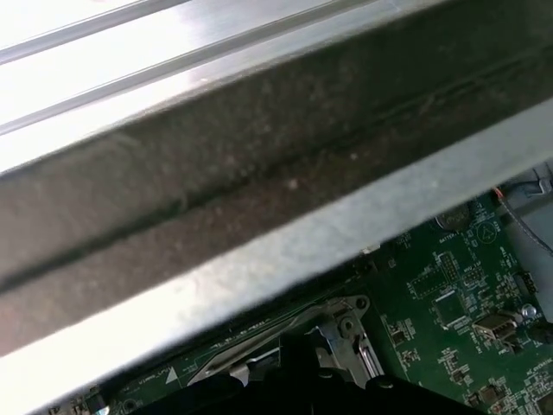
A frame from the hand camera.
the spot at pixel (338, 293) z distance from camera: 18.0 centimetres.
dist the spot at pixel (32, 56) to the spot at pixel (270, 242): 23.1 centimetres.
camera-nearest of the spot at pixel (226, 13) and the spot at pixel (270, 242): The spot at pixel (270, 242).
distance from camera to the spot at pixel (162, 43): 20.0 centimetres.
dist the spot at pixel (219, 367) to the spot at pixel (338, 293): 7.1 centimetres.
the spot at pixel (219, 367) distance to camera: 17.0 centimetres.
